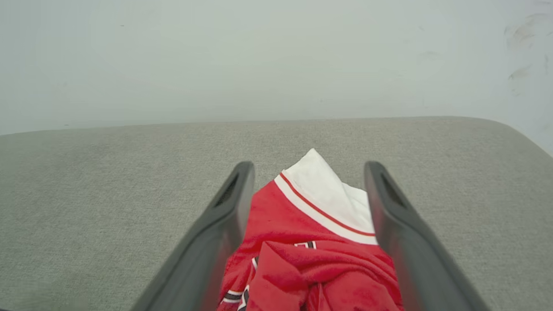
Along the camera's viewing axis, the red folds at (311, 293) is 18.7 centimetres out.
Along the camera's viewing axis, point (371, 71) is 59.4 centimetres out.
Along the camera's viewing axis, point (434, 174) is 32.8 centimetres out.
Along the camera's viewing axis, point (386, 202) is 8.2 centimetres out.
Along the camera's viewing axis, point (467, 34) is 52.6 centimetres out.
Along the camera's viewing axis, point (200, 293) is 6.5 centimetres out.
